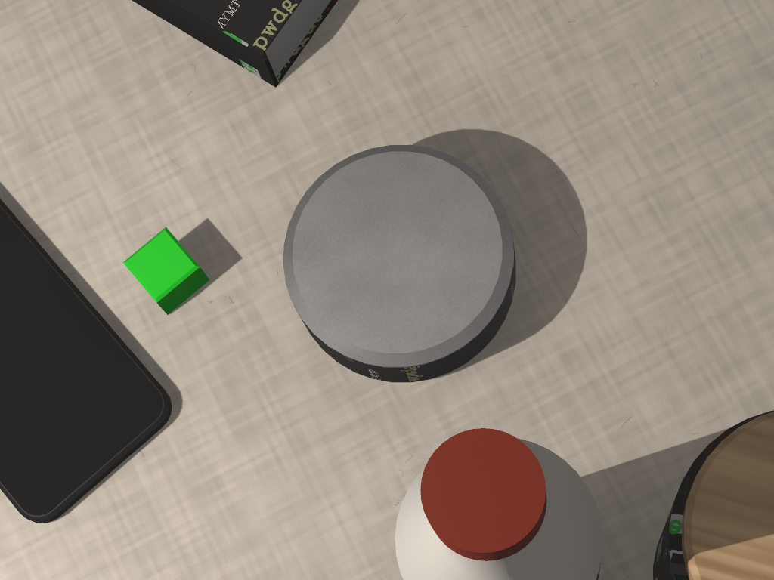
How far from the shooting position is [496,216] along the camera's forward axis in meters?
0.65

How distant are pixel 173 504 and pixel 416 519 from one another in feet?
0.63

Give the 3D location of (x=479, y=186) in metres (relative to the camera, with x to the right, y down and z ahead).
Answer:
(0.034, -0.038, 0.652)

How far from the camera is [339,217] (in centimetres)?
65.4

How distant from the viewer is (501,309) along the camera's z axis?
25.57 inches

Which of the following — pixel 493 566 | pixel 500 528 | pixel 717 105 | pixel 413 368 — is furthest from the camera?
pixel 717 105

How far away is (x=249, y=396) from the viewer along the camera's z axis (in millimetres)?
676

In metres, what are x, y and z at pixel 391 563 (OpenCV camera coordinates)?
(0.002, 0.101, 0.654)

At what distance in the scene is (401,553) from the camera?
0.51 meters

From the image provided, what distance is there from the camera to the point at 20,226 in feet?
2.28

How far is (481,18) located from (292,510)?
0.21m

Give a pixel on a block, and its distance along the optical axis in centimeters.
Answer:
[166, 270], 67.0 centimeters

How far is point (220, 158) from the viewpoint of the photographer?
702 millimetres

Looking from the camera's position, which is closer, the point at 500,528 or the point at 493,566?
the point at 500,528

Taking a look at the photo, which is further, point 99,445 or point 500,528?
point 99,445

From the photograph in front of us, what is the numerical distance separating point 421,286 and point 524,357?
54mm

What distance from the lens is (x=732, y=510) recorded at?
0.51 meters

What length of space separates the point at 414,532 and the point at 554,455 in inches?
1.97
